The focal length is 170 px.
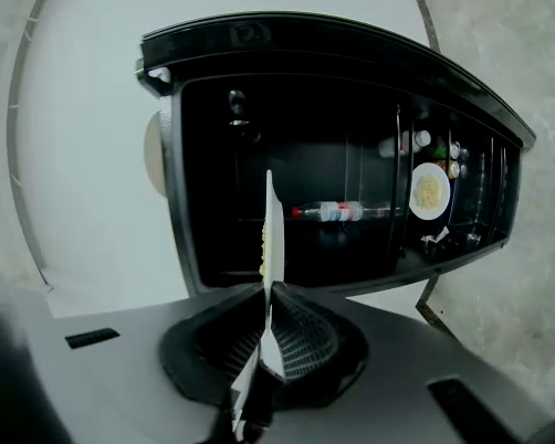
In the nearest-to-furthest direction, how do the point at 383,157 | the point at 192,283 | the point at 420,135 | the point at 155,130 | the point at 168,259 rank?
the point at 155,130
the point at 192,283
the point at 420,135
the point at 383,157
the point at 168,259

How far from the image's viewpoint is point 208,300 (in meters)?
0.078

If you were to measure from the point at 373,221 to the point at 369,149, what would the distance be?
0.240 m

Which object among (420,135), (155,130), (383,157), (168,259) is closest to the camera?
(155,130)

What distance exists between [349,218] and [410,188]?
21.5cm

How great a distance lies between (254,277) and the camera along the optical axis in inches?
11.41

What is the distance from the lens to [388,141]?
43.0 cm

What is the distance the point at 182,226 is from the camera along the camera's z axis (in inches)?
8.48

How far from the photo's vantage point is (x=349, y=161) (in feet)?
1.627

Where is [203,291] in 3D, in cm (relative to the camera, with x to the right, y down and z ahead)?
(-11.9, 11.6, 25.6)

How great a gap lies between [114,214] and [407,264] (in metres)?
1.006

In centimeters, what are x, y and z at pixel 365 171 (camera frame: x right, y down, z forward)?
(29.6, -16.2, 50.8)

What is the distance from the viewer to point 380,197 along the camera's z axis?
1.767 feet

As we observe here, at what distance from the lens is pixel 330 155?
487mm

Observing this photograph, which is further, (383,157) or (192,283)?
(383,157)

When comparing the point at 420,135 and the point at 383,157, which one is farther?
the point at 383,157

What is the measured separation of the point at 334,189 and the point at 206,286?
456mm

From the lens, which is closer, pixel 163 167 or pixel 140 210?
pixel 163 167

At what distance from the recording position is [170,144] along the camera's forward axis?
0.177 metres

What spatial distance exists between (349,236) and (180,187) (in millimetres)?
430

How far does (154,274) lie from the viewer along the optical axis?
2.142 ft

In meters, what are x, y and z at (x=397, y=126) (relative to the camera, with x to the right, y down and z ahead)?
(0.214, -0.161, 0.229)

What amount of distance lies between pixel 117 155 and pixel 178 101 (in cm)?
58.7
